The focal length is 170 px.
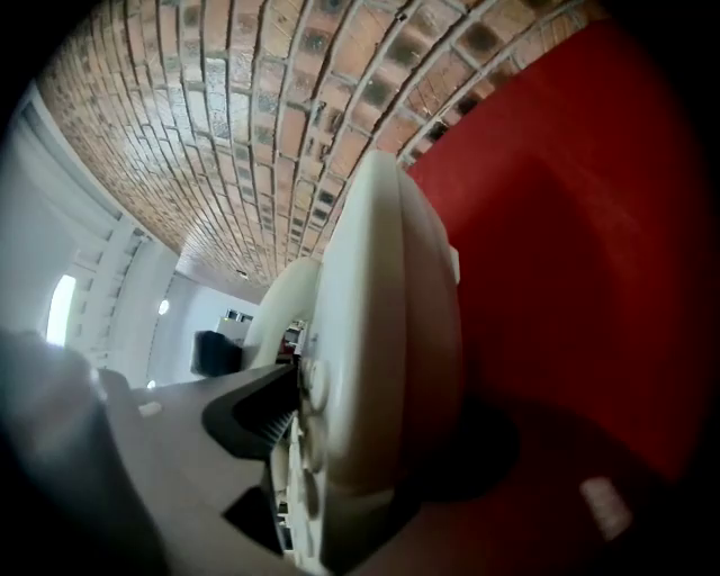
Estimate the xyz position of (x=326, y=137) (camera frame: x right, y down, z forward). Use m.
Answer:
(-0.072, -0.322, 0.296)

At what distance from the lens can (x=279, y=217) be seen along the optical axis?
2.091ft

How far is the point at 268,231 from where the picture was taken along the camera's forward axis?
76.3 cm

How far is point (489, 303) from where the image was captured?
0.136 m

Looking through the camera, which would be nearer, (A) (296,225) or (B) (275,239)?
(A) (296,225)

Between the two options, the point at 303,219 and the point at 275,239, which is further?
the point at 275,239

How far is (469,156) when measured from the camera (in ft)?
0.578

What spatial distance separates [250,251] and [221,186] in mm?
687

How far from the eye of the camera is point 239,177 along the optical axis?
428 mm

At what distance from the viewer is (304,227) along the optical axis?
26.95 inches

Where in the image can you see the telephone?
[384, 338]

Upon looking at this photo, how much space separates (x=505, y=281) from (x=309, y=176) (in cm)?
49.5

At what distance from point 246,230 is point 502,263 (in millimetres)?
1025

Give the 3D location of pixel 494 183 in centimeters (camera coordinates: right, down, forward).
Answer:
(14.8, -11.3, 14.1)

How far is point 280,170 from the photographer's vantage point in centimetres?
39.8

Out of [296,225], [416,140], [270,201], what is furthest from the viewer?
[296,225]

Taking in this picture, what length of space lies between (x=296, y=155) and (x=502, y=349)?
52.7 cm

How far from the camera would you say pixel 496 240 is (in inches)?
5.40
